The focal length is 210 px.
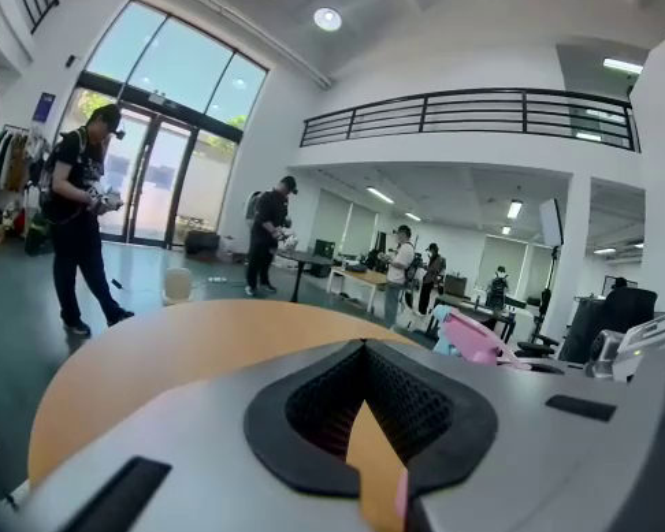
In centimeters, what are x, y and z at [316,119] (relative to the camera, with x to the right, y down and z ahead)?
(-40.3, -297.4, 362.6)

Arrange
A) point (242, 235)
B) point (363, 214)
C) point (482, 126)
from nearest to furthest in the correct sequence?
1. point (482, 126)
2. point (242, 235)
3. point (363, 214)

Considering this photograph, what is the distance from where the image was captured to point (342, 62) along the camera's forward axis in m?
3.208

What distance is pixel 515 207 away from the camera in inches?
92.52

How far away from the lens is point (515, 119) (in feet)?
4.899

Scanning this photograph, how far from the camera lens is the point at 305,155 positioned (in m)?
3.704

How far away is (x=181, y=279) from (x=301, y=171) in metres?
3.808

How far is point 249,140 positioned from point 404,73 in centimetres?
300.9

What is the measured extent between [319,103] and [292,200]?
227.3cm

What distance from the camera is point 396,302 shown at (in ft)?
9.837

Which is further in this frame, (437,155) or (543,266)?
(543,266)

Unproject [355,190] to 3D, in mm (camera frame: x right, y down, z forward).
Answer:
(587, -2046, 5338)

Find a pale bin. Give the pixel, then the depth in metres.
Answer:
(178, 286), 1.168 metres

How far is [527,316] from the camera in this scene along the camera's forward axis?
269.8 cm

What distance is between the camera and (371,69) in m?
2.807

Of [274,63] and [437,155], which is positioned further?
[274,63]

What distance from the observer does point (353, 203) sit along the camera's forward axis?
5.605 metres

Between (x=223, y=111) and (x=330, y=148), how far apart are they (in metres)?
2.140
